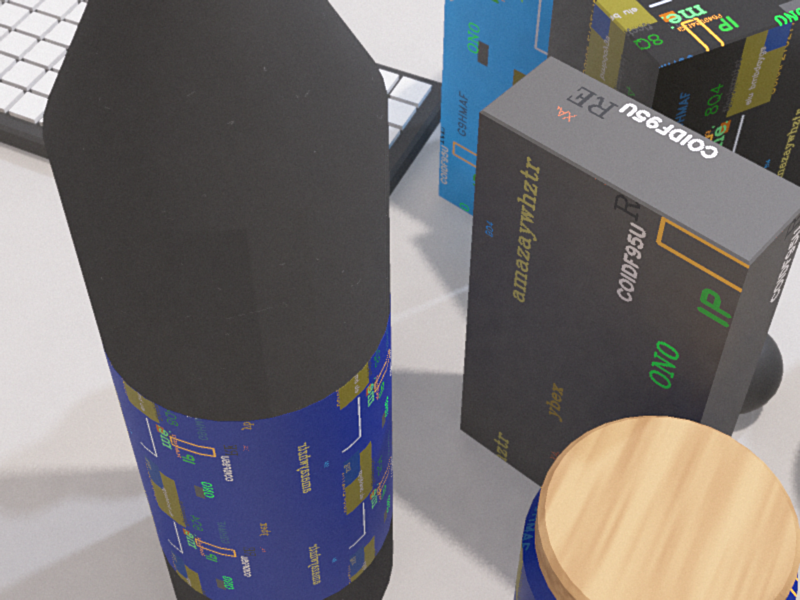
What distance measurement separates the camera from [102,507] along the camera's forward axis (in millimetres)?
515

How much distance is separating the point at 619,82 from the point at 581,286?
0.088 metres

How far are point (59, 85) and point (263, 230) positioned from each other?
0.207ft

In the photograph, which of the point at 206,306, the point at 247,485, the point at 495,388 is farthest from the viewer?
the point at 495,388

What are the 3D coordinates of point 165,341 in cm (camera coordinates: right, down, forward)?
(-6.1, 1.1, 33.0)

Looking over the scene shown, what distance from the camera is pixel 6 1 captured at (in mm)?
711

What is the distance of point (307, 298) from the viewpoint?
0.324m

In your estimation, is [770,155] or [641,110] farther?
[770,155]

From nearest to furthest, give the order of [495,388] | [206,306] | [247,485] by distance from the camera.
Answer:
[206,306] < [247,485] < [495,388]

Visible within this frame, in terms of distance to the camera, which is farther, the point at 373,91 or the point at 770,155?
the point at 770,155

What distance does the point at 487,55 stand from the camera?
21.36 inches

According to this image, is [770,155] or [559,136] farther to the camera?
[770,155]

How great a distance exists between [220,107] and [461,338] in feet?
0.988

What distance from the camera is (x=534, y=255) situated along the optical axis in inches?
16.86

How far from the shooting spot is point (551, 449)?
19.53 inches

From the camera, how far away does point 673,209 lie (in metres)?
0.374

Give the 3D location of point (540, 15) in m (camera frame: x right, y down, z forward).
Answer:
(0.056, -0.114, 0.507)

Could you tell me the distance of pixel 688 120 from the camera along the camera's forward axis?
46.4cm

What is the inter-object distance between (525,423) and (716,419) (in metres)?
0.086

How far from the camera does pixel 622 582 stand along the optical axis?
0.353 meters

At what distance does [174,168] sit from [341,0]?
0.468 metres

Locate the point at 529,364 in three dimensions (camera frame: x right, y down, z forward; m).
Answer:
(0.048, 0.024, 0.471)
